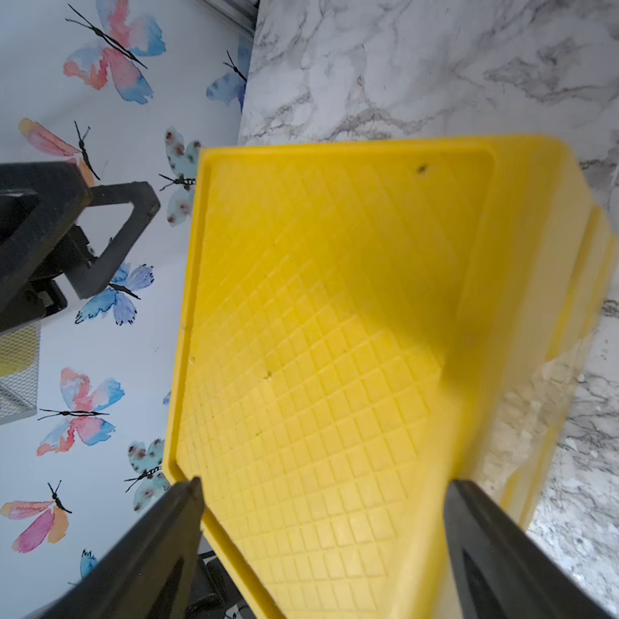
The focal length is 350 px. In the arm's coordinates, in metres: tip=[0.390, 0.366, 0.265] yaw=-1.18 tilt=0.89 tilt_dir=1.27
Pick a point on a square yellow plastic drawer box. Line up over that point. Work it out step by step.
Square yellow plastic drawer box: pixel (398, 274)
Going straight down, the gripper lands at: (382, 470)
Offset right in the picture ≈ 0.009 m
Offset up in the picture ≈ 0.062 m
Picture right, in the arm's axes = (cos(yaw), sin(yaw)) = (cos(-1.18), sin(-1.18)) = (0.381, -0.925)
Picture up, in the arm's axes = (-sin(yaw), cos(yaw)) = (0.925, 0.381)
Move = offset right * picture right + offset up * picture up = 0.009 * (0.381, -0.925) + 0.062 * (0.925, 0.381) = (0.061, 0.015) m
Target = tip + move = (0.390, 0.366) + (0.061, 0.015) = (0.451, 0.381) m
Distance to move = sqrt(0.061^2 + 0.015^2) = 0.063 m
Lined up before the move (within 0.02 m)? 0.063 >= 0.02, so no
